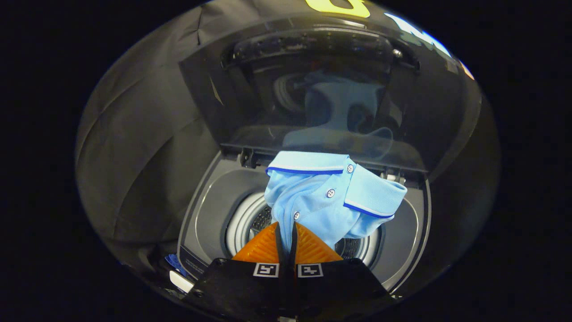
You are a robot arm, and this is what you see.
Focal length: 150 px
<question>What's the depth to the spot at pixel (369, 223), in centimetres?</question>
<answer>It's roughly 13.3 cm from the lens.</answer>
<question>Which is nearer to the camera, would you say: the spot at pixel (223, 143) or the spot at pixel (221, 90)?</question>
<answer>The spot at pixel (221, 90) is closer.</answer>
<question>If I'm looking through this camera, how far away is the washing machine at (210, 210), in centimetres?</question>
<answer>Estimated at 21.3 cm.</answer>
<question>Check whether the camera can see a dark lid.</question>
<answer>yes</answer>
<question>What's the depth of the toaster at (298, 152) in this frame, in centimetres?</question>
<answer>This photo doesn't show any toaster.</answer>
<question>Find a light blue shirt and give the pixel.</question>
<answer>(330, 197)</answer>
